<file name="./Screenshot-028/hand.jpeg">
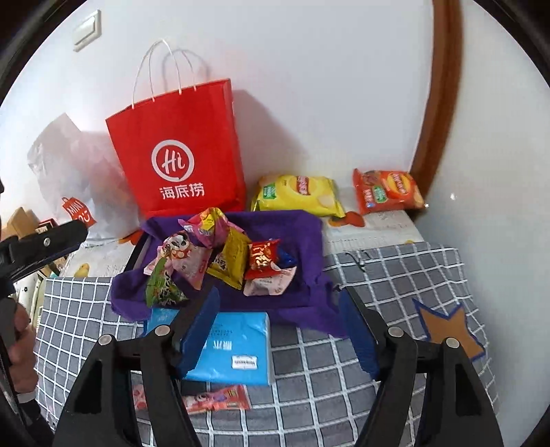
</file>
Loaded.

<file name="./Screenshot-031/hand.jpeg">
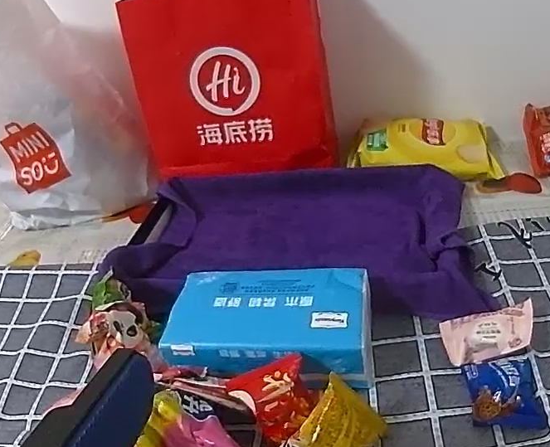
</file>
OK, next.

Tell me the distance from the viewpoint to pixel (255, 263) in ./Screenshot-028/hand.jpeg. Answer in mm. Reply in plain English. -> Somewhere near 311 mm.
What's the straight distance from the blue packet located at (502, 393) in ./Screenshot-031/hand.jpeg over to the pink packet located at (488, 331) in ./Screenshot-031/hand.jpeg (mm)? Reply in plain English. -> Straight line: 55 mm.
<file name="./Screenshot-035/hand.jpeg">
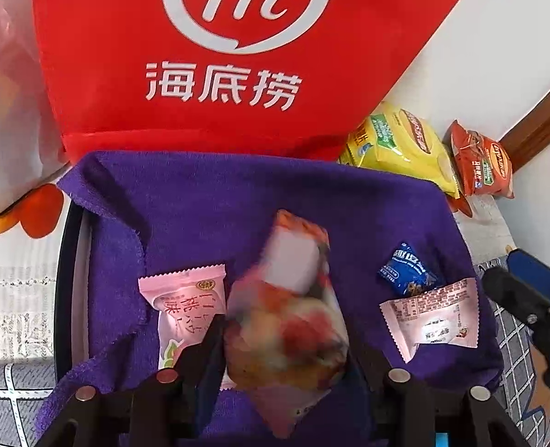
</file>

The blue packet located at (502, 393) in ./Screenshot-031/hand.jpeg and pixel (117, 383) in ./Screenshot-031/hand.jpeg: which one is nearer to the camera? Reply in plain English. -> Pixel (117, 383) in ./Screenshot-031/hand.jpeg is nearer.
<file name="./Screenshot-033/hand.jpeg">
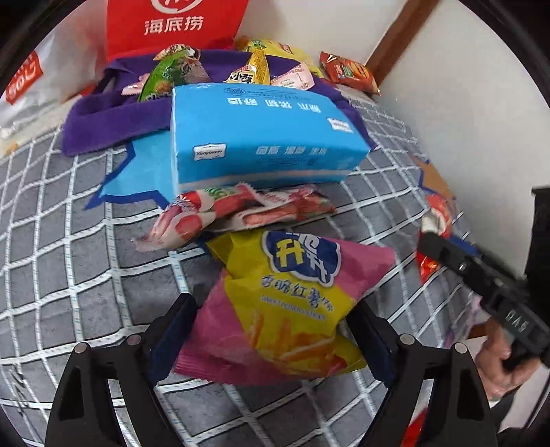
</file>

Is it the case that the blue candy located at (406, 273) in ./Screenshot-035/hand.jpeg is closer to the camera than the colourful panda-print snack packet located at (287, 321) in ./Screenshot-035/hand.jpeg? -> no
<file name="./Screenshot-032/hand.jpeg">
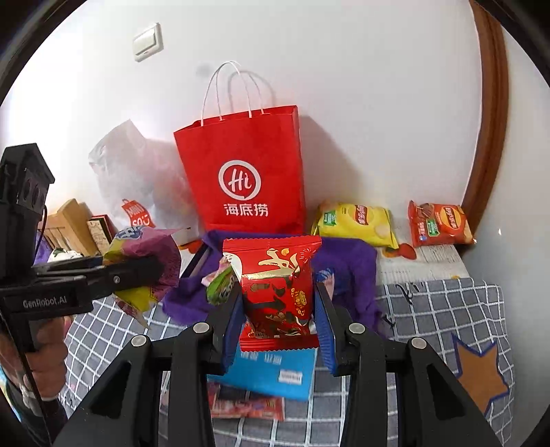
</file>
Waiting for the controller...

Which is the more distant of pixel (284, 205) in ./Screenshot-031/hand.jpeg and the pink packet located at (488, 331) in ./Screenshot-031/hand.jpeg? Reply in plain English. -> The farther one is pixel (284, 205) in ./Screenshot-031/hand.jpeg.
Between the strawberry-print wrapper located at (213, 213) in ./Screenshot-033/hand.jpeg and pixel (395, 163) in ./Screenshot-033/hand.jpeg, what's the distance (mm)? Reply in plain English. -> 294 mm or so.
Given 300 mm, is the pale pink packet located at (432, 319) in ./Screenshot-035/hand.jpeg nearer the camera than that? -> yes
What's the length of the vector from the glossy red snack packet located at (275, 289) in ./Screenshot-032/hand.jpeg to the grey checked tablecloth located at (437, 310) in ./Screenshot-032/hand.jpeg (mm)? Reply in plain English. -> I get 343 mm.
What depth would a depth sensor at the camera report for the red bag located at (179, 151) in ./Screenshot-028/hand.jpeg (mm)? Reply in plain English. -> It's 313 mm away.
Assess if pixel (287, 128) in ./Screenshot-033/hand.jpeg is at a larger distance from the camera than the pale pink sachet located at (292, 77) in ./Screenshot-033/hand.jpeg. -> no
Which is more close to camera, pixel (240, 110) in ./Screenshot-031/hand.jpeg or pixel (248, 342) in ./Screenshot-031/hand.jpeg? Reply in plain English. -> The nearer one is pixel (248, 342) in ./Screenshot-031/hand.jpeg.
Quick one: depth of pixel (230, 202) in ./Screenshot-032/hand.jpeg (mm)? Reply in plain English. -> The depth is 422 mm.
